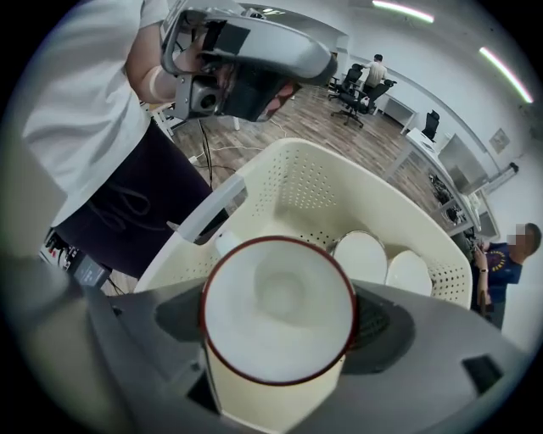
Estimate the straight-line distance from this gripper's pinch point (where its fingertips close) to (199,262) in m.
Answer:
0.070

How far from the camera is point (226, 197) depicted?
101 mm

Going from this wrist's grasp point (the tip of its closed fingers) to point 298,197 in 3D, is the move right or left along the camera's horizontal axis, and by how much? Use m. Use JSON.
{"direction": "right", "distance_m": 0.039}

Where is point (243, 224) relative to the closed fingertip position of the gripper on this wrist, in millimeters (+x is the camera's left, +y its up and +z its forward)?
(35, 42, 49)

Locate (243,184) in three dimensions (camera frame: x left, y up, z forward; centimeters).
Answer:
(3.1, 2.8, 11.2)

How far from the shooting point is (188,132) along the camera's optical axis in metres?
1.640

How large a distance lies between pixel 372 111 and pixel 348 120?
5.731 ft

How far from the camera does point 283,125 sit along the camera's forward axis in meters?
1.754

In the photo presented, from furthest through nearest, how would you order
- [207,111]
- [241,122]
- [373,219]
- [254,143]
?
1. [241,122]
2. [254,143]
3. [373,219]
4. [207,111]

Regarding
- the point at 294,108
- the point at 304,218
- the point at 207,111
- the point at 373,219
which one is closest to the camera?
the point at 207,111

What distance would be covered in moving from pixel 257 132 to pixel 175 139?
1.410 m

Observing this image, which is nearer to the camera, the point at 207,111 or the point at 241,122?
the point at 207,111

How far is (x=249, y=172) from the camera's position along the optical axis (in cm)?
10.9

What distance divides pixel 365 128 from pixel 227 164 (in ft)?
8.951

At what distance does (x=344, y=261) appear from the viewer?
0.428 feet

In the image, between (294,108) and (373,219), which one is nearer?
(373,219)

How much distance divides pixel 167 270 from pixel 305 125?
7.758 feet

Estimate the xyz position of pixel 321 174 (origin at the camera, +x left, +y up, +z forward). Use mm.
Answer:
(-55, 52, 151)

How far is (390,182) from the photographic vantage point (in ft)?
4.393

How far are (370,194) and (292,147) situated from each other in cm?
10.7

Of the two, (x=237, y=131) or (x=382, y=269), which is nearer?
(x=382, y=269)

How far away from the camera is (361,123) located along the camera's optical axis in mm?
1918

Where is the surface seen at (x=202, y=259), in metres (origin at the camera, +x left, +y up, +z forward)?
(0.074, -0.043, 0.111)

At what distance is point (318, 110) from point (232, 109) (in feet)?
9.997

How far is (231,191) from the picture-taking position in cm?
10.2

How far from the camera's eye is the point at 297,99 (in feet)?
7.934
